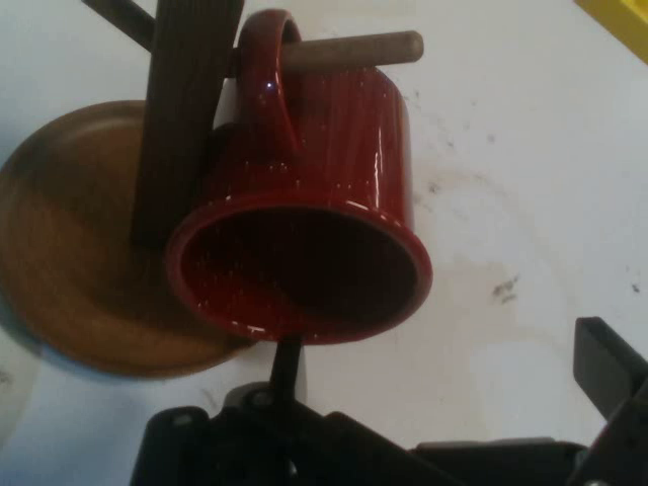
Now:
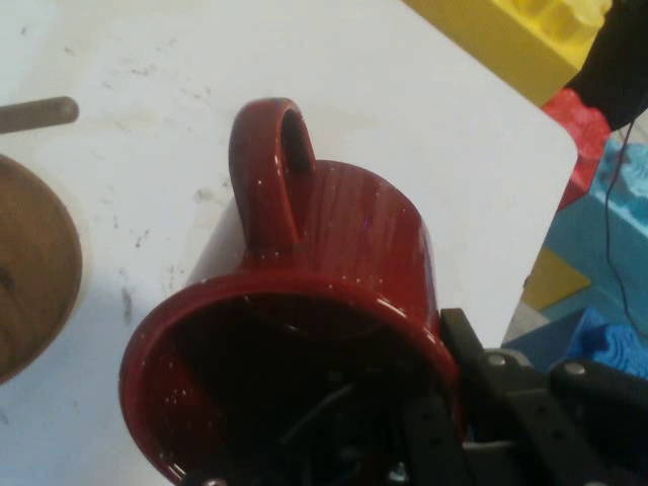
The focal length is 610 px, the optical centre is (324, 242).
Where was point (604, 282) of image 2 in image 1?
out of view
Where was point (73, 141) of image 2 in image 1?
hidden
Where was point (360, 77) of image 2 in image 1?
[566, 98]
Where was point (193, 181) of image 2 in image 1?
hidden
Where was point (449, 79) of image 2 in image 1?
out of view
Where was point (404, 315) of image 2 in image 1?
moved
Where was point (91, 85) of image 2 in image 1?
hidden
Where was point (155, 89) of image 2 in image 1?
hidden
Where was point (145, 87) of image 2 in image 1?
hidden
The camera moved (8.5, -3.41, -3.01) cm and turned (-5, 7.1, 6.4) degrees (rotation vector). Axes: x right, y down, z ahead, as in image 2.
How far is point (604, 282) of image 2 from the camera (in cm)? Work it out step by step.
Same point in image 1: out of view, so can't triangulate
Depth ≈ 113.7 cm
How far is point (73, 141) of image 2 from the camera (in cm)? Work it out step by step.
Same point in image 1: hidden, so can't triangulate
Depth ≈ 39.9 cm
